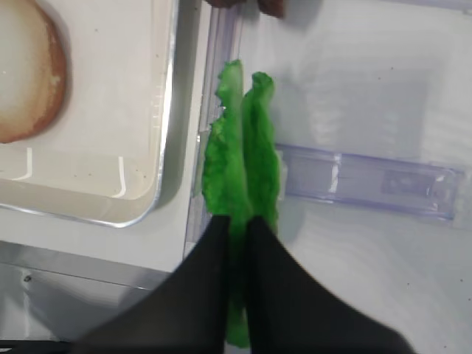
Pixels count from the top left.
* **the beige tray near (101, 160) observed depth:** 24.4cm
